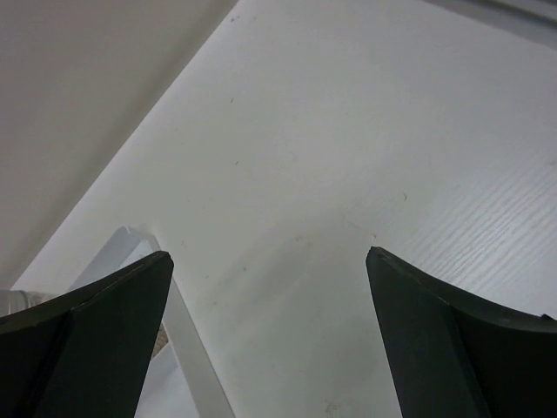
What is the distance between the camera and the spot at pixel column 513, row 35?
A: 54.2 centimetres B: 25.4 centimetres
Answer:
B
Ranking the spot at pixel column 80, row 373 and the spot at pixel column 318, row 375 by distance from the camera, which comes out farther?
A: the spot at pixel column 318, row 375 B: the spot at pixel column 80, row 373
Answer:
A
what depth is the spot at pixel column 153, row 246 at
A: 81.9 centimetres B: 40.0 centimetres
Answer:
B
